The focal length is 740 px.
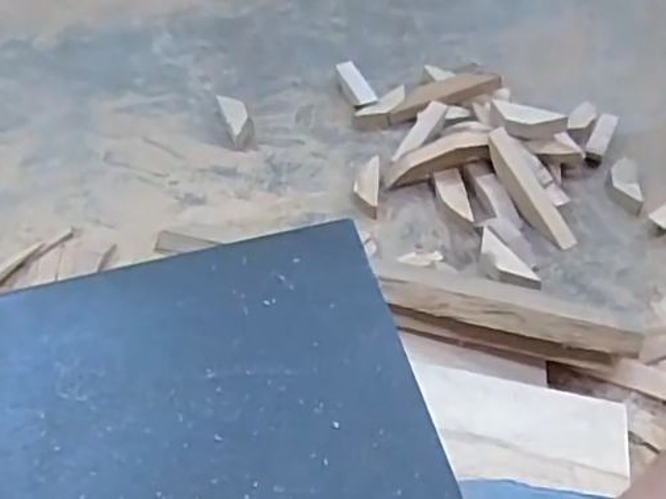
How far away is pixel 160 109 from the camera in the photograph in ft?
5.623

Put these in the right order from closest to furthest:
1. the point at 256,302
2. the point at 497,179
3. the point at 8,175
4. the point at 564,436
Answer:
1. the point at 256,302
2. the point at 564,436
3. the point at 497,179
4. the point at 8,175

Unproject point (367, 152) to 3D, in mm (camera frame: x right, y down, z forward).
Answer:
(72, -204, 1562)

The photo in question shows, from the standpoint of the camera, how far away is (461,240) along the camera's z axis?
1391 millimetres

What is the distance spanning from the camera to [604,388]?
3.893ft

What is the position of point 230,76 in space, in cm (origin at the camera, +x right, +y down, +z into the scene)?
(-24.7, -41.7, 179.6)

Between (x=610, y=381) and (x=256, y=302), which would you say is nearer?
(x=256, y=302)

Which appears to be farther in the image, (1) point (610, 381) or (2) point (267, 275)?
(1) point (610, 381)

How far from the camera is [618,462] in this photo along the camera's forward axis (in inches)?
39.63

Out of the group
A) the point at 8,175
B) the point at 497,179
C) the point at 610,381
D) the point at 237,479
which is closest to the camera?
the point at 237,479

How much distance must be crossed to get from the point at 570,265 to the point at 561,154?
0.857ft

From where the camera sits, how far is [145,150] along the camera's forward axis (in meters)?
1.605

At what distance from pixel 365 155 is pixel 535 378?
0.619 meters

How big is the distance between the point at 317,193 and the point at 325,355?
1.119 meters

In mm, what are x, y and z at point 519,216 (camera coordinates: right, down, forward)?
(354, -64, 1391)

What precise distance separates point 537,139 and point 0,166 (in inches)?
44.28

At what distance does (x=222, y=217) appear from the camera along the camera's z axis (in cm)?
148.3

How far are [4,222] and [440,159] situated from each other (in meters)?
0.872

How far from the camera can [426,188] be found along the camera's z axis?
1482 mm

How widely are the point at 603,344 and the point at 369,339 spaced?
2.488 feet

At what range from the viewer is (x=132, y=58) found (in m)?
1.891

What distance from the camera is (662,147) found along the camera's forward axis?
1528mm

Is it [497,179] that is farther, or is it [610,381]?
[497,179]
